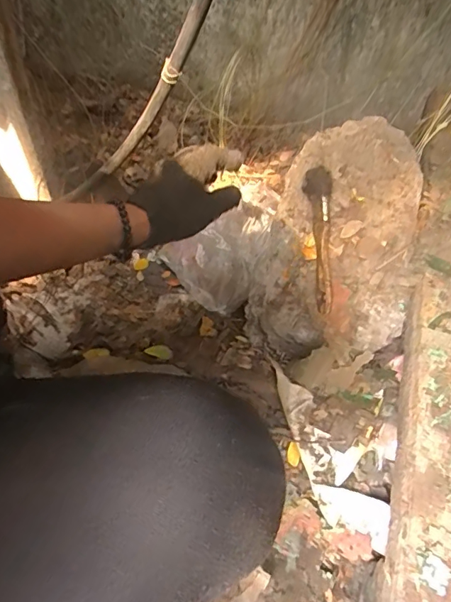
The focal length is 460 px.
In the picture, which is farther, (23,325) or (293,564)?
(23,325)

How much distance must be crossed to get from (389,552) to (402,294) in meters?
0.281

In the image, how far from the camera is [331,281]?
1.861ft

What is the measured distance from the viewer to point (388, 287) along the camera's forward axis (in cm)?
54.6

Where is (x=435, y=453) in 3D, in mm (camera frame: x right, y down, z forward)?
(196, 142, 418)

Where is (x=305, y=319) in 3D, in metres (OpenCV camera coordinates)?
(0.099, 0.022, 0.567)

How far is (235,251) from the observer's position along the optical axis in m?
0.781

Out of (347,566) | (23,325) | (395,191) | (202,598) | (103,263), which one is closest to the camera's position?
(202,598)

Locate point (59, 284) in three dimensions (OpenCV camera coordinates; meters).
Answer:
(-0.258, -0.026, 0.735)

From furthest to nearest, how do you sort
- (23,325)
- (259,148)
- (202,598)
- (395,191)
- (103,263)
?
(259,148) > (103,263) > (23,325) > (395,191) > (202,598)

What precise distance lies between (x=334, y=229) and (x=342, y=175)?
0.074 m

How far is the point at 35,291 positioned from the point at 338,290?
45.6 centimetres

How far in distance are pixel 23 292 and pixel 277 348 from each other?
393 mm

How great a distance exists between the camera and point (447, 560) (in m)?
0.361

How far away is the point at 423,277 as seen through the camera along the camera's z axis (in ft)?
1.751

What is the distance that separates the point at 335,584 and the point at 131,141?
0.541 m

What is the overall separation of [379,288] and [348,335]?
0.225ft

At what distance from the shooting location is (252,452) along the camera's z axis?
274mm

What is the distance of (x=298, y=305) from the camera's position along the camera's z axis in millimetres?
578

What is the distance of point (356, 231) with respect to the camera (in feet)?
1.892

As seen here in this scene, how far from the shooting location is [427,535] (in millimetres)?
374

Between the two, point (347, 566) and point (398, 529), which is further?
point (347, 566)
